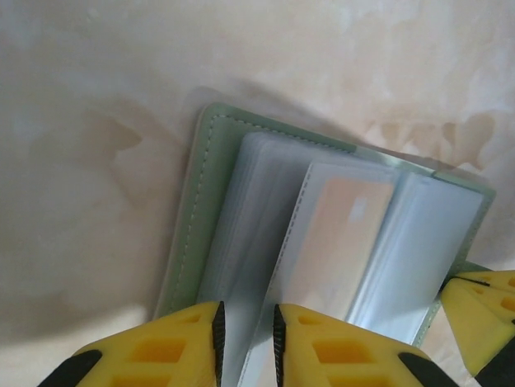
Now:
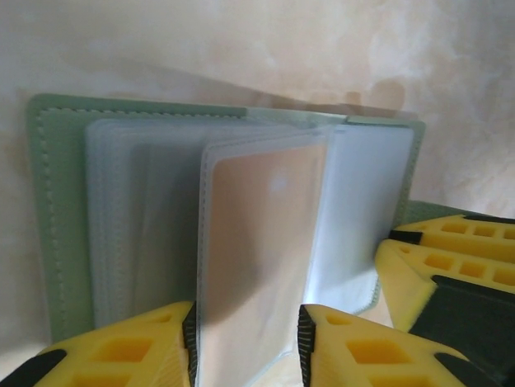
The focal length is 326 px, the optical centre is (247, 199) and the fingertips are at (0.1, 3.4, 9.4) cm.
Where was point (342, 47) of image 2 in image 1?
[447, 82]
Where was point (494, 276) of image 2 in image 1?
out of view
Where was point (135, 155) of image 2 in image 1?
[270, 165]
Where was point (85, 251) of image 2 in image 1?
[211, 238]
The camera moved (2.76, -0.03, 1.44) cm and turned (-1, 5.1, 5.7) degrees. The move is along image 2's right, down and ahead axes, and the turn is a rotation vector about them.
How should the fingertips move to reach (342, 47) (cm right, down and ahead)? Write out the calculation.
Same point in image 1: (447, 82)
Lens distortion: small
With the camera's turn undone = (447, 82) rotated by (1, -5.1, -5.7) degrees = (398, 64)
Parallax in x = 398 − 342 = 56 px
Pixels from centre = 398 − 247 = 151 px
Depth = (focal length × move right − pixels from centre × move ahead) / parallax = (326 × 2.76 − 151 × 1.44) / 56 = (899.76 − 217.44) / 56 = 682.32 / 56 = 12.2 cm
Right of the camera = (x − centre x) × depth / focal length = (342 − 247) × 12.2 / 326 = 3.6 cm
Down from the camera = (y − centre y) × depth / focal length = (47 − 199) × 12.2 / 326 = -5.7 cm
From the fingertips = (right, down, depth) − fingertips = (3.6, -5.7, 12.2) − (0.1, 3.4, 9.4) = (3.5, -9.1, 2.8) cm
If I closed now, would that point be between the fingertips? no
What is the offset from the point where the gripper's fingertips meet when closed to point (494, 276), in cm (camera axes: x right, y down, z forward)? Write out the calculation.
Same point in image 1: out of view, so can't triangulate
Depth by eye ≈ 12.1 cm
Right of the camera = (x − centre x) × depth / focal length = (494 − 247) × 12.1 / 326 = 9.2 cm
Down from the camera = (y − centre y) × depth / focal length = (276 − 199) × 12.1 / 326 = 2.9 cm
From the fingertips = (right, down, depth) − fingertips = (9.2, 2.9, 12.1) − (0.1, 3.4, 9.4) = (9.1, -0.5, 2.7) cm
If I closed now, would that point be between the fingertips? no
